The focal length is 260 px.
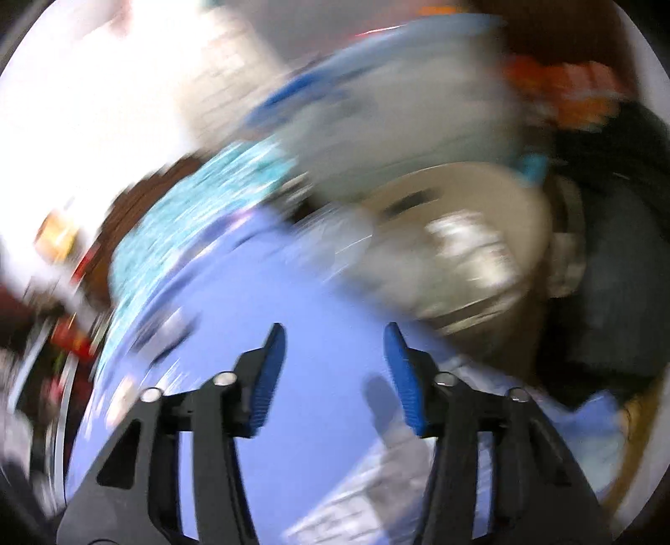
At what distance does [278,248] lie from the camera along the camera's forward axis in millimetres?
321

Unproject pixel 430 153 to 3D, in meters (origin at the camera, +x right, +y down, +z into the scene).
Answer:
(0.122, -0.147, 0.288)

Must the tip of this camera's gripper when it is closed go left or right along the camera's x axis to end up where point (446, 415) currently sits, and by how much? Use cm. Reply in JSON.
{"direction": "right", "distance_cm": 3.1}

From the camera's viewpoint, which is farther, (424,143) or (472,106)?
(424,143)

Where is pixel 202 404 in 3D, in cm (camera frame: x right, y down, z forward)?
(-3.9, 3.9, 6.0)

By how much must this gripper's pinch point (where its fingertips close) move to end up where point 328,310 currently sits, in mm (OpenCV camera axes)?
(-6, -5, 67)

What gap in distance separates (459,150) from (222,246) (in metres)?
0.424

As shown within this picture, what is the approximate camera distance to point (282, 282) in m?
0.262

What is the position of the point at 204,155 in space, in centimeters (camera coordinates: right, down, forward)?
(-125.9, -110.1, 209.3)

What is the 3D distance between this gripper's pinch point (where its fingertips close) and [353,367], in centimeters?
3.5

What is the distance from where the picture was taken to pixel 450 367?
0.121 metres

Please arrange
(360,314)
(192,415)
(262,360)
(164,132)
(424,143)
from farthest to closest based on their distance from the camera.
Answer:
(164,132)
(424,143)
(360,314)
(262,360)
(192,415)

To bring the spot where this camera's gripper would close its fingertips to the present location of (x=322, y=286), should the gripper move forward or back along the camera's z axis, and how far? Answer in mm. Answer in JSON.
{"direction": "forward", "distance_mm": 91}

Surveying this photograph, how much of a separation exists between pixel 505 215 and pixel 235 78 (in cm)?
161.3

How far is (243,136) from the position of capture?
63.65 inches

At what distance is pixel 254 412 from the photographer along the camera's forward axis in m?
0.067

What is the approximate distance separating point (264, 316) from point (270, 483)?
0.505ft

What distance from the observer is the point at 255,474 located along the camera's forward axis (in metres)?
0.128

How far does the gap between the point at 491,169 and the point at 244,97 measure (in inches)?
61.60

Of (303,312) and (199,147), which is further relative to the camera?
(199,147)

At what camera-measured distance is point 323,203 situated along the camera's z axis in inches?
22.02

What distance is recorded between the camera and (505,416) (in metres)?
0.056

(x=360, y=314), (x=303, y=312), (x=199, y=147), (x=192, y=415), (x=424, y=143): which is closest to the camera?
(x=192, y=415)

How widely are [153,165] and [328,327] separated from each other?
2.533m

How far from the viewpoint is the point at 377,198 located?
323mm

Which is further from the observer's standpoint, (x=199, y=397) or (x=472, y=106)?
(x=472, y=106)

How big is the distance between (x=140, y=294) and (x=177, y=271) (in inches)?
23.45
